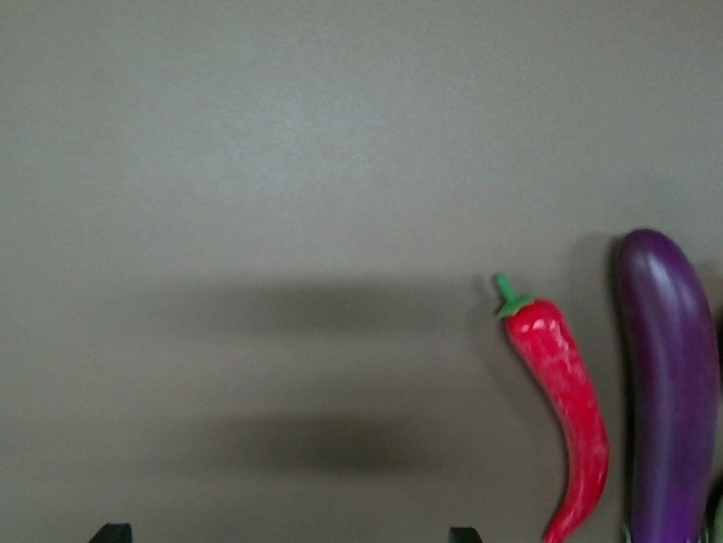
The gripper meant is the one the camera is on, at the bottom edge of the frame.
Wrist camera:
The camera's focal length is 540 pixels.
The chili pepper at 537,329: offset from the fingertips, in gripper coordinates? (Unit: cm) Right by 12.4 cm, then up by 5.4 cm, then forward by 12.8 cm
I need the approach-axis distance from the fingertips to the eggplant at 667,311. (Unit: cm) ~11.0 cm
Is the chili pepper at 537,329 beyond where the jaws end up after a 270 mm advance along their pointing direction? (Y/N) N
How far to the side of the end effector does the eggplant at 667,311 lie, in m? Right by 0.182 m
